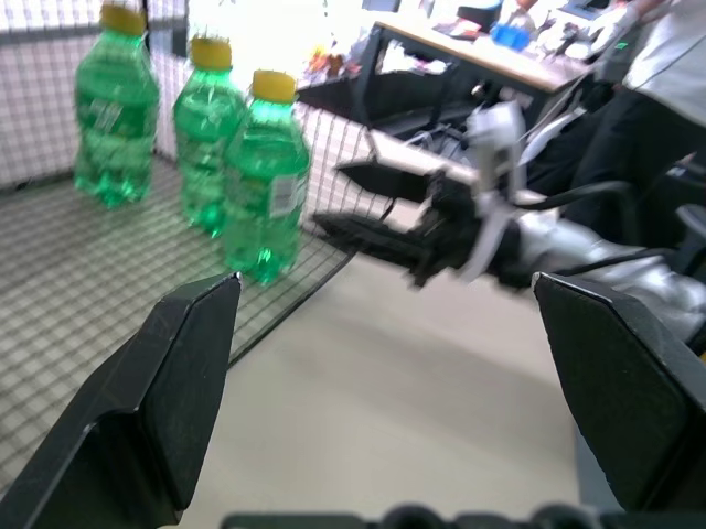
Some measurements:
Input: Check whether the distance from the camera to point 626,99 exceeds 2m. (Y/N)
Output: N
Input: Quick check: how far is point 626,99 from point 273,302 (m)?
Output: 1.207
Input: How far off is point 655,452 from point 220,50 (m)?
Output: 0.333
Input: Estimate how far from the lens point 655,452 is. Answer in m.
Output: 0.063
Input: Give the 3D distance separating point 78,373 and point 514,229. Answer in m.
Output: 0.301
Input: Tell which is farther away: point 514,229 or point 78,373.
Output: point 514,229
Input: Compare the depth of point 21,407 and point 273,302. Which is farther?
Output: point 273,302
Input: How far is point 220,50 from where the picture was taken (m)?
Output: 0.307
